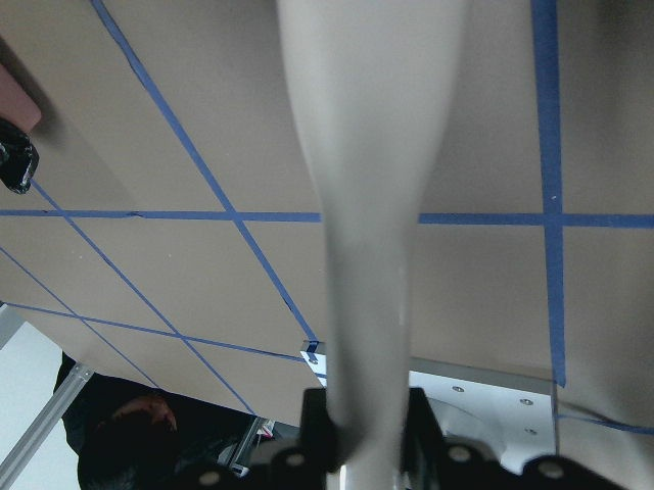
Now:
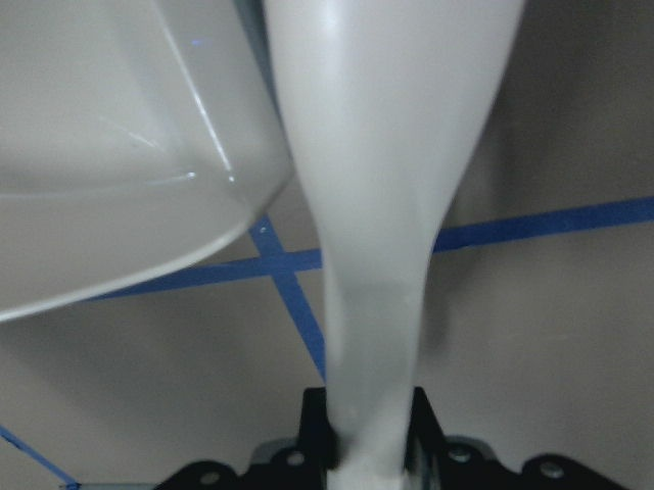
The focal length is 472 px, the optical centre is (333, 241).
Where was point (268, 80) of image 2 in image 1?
[608, 119]
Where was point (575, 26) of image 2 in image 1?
out of view
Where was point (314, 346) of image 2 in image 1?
[554, 276]
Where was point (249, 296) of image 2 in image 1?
[523, 237]
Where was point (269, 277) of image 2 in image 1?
[543, 227]
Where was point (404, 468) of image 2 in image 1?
moved
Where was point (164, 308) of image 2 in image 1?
[455, 236]
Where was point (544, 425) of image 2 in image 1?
out of view
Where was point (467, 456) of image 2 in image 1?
on the gripper
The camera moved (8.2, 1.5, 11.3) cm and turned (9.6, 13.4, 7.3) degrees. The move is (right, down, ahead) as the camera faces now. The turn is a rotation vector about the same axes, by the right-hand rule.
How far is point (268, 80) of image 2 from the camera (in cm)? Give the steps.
Same point in image 1: (608, 119)
Lens distortion: small
Without the rotation = (608, 119) rotated by (-9.6, -13.4, -7.3) degrees = (460, 185)
Parallax in x = 460 − 268 = 192 px
Pixels from centre = 460 − 333 = 127 px
Depth = (focal length × move right − pixels from centre × move ahead) ÷ parallax = (472 × 8.2 − 127 × 11.3) ÷ 192 = (3870.4 − 1435.1) ÷ 192 = 2435.3 ÷ 192 = 12.7 cm
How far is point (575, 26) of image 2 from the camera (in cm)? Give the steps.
Same point in image 1: out of view, so can't triangulate
Estimated depth ≈ 11.5 cm
